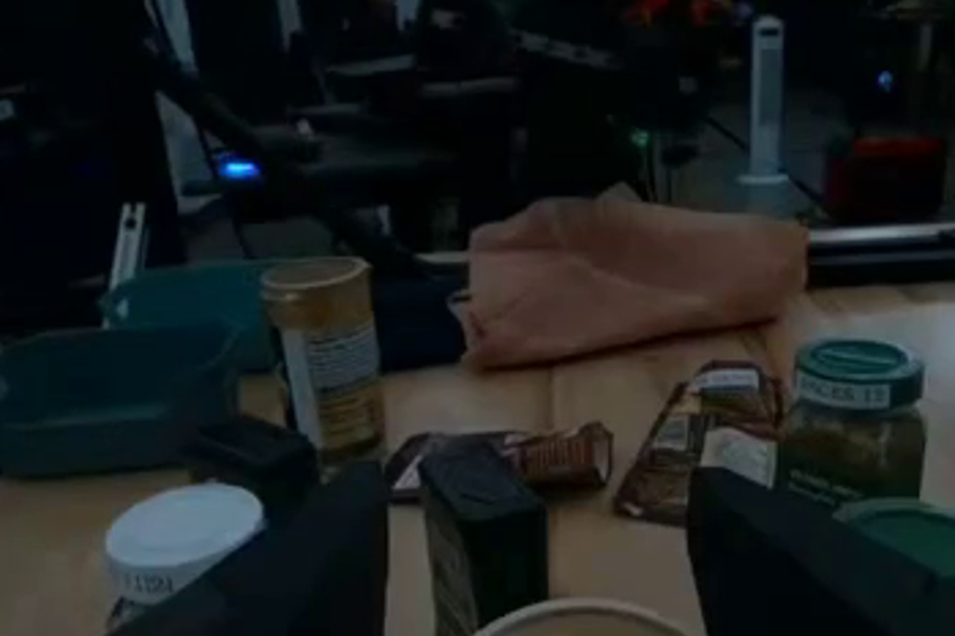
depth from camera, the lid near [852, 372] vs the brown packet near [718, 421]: closer
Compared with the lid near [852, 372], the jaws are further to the left in the image.
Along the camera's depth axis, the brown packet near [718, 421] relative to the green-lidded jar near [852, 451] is farther.
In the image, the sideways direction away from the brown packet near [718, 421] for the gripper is left.
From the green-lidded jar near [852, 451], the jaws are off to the left as seen in the photo.
